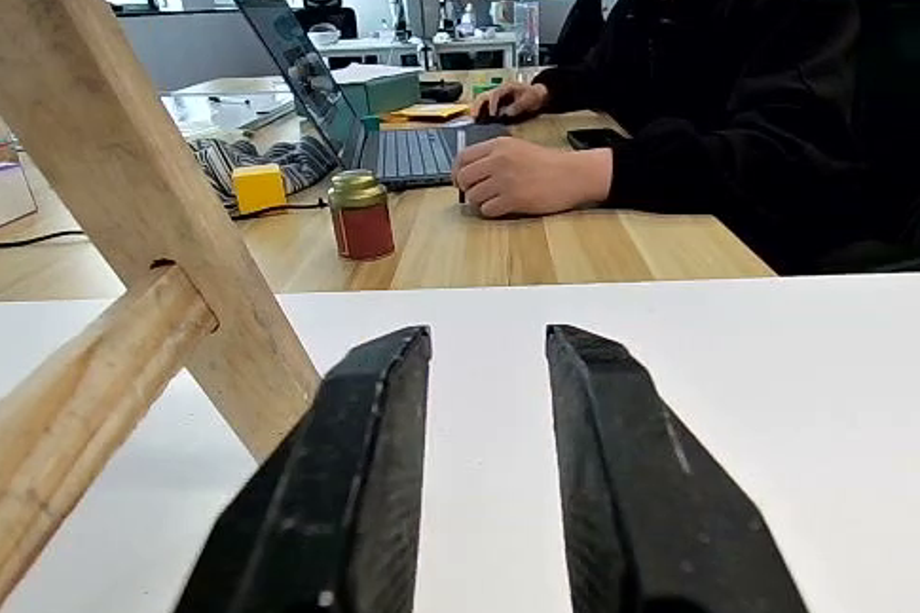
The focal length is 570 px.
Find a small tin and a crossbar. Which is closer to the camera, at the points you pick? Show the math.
Small tin: at (363, 215), depth ≈ 51.1 cm
Crossbar: at (69, 418), depth ≈ 11.9 cm
Compare the depths: 11.9 < 51.1
Closer to the camera: crossbar
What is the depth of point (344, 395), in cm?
7.1
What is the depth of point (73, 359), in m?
0.129
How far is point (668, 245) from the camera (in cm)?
53.4
